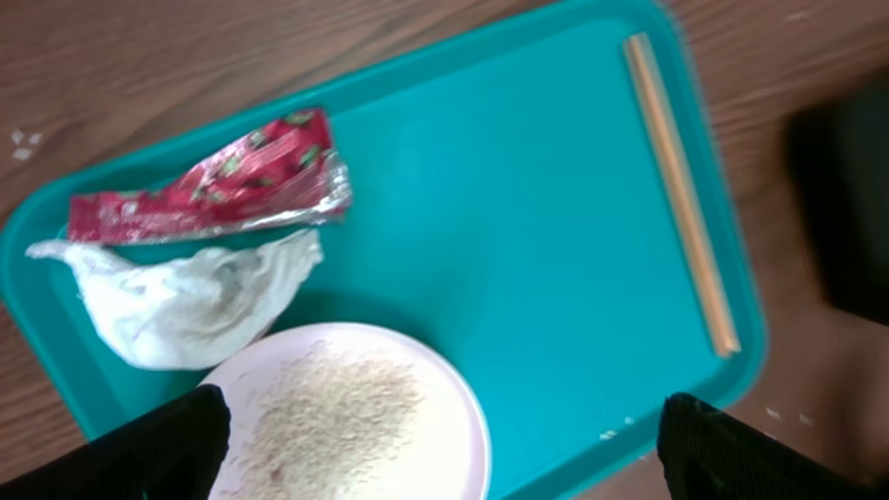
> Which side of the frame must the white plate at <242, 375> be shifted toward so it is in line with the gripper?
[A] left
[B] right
B
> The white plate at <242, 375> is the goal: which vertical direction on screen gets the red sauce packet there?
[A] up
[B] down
B
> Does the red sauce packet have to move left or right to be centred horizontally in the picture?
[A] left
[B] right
B
